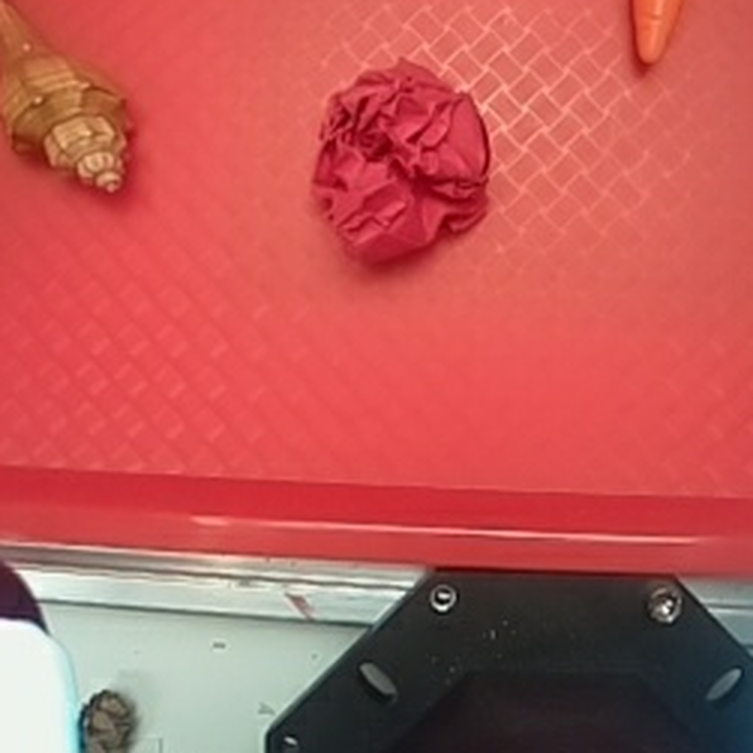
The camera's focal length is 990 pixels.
Q1. If an outpainting tool extended the scene outward past the crumpled red ball, away from the shell, which border would grow, left or right?
A1. Right.

Q2. In this frame rotated by 180 degrees, is the shell to the right or left of the crumpled red ball?
A2. Right.

